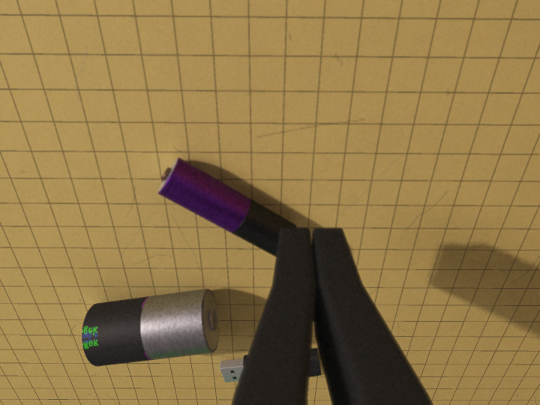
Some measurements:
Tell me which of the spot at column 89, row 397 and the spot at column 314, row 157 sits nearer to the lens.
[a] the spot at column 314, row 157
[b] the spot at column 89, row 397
a
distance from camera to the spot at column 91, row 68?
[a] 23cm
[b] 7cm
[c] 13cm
c
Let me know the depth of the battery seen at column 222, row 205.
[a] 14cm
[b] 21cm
a
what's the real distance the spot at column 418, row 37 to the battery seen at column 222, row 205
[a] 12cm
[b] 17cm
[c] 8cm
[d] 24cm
c
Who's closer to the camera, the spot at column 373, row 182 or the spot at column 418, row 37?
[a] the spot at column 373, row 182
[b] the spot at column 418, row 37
b
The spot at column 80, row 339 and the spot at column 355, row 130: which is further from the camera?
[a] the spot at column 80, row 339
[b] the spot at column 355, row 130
a
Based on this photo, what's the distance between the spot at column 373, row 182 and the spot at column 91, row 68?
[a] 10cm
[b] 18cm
a
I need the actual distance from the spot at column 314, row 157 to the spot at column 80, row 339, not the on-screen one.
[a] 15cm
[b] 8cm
a
